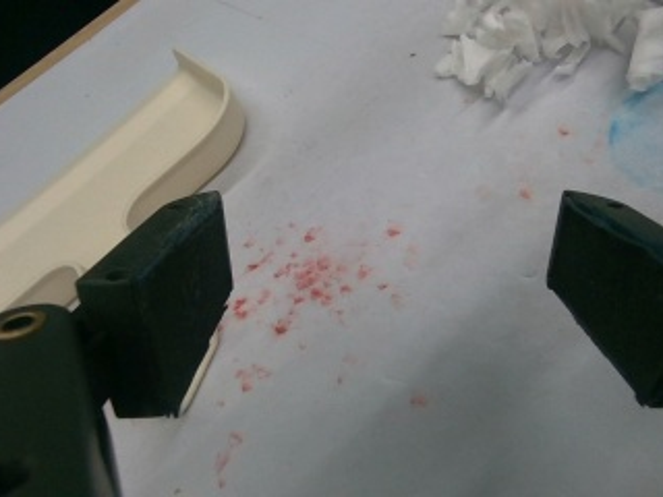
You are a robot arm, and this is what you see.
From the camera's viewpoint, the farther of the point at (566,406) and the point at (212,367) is the point at (212,367).
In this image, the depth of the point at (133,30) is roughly 13.6 inches.
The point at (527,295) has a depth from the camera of 5.0 inches.
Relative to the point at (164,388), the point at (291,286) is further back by 3.2 inches.
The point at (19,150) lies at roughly 12.0 inches from the camera.
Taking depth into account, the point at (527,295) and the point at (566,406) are 1.3 inches apart.
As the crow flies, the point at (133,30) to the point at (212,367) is 11.7 inches.
